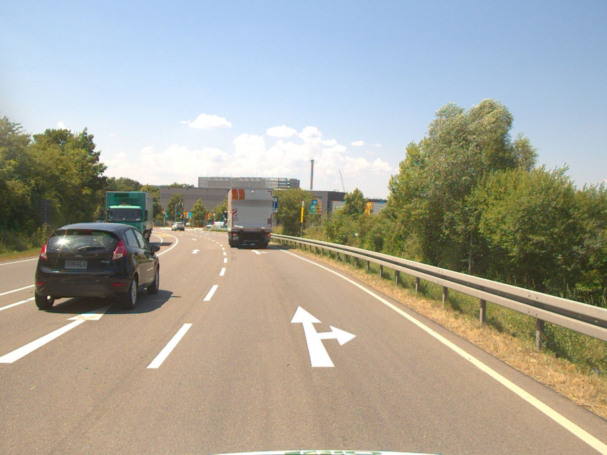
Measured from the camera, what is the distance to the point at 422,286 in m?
13.9

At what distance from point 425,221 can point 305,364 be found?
33.8 metres

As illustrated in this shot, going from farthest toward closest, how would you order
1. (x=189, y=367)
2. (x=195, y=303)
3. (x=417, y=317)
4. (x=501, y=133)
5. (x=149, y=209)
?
(x=149, y=209)
(x=501, y=133)
(x=195, y=303)
(x=417, y=317)
(x=189, y=367)

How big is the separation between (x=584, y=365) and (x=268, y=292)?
829 cm

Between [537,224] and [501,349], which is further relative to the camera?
[537,224]

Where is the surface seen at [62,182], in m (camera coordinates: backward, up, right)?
(-49.56, 3.49, -19.53)

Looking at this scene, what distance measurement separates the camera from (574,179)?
27.1 meters

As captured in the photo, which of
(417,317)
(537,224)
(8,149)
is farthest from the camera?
(8,149)

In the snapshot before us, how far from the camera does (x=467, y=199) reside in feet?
113

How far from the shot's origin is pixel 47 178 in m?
42.6

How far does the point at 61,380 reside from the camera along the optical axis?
6090 millimetres

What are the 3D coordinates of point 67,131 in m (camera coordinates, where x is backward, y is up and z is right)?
(-63.68, 9.60, -24.63)

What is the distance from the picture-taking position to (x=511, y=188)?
32.8 metres

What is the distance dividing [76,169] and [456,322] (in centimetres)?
5508

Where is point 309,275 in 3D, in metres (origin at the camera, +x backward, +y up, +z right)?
(-18.71, -1.39, 0.18)

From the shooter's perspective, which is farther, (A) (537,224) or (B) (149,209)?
(B) (149,209)

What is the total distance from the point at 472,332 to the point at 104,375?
5.34m

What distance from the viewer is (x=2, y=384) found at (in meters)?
5.76

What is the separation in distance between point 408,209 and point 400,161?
399cm

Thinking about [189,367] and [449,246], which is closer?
[189,367]

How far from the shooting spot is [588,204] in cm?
2705

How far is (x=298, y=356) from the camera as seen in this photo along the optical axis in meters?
7.19

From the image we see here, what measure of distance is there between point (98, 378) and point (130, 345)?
1.72 m
